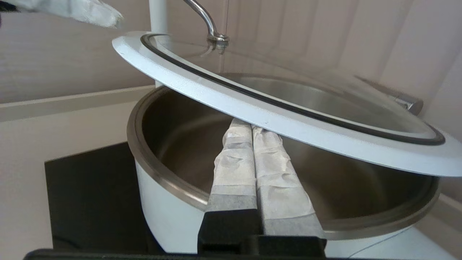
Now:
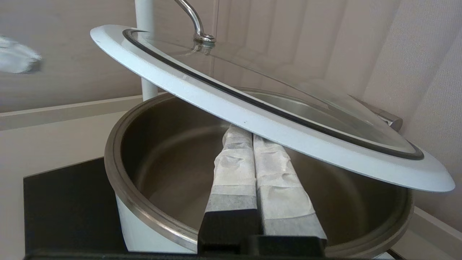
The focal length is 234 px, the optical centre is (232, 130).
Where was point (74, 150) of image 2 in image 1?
[90, 137]
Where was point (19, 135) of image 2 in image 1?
[36, 123]
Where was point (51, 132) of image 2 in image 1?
[66, 120]
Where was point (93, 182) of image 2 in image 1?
[111, 167]
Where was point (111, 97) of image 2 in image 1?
[123, 87]
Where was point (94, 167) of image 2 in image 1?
[113, 151]
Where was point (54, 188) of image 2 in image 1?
[74, 172]
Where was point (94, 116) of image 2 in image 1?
[107, 105]
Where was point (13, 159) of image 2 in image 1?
[32, 145]
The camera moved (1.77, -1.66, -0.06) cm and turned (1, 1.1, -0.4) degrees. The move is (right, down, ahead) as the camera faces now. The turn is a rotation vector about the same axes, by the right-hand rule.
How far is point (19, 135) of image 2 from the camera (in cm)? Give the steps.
In image 1: (36, 123)
Lens distortion: small
Without the rotation = (36, 123) rotated by (-1, -1.1, 0.4) degrees = (28, 126)
Parallax in x = 28 - 19 = 9 px, too small to triangulate
Depth by eye ≈ 41.3 cm
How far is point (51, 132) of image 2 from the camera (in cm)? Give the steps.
In image 1: (66, 120)
Lens distortion: small
Without the rotation = (66, 120) rotated by (-1, -1.1, 0.4) degrees = (59, 123)
Parallax in y = 123 - 132 = -9 px, too small to triangulate
Depth by eye ≈ 43.0 cm
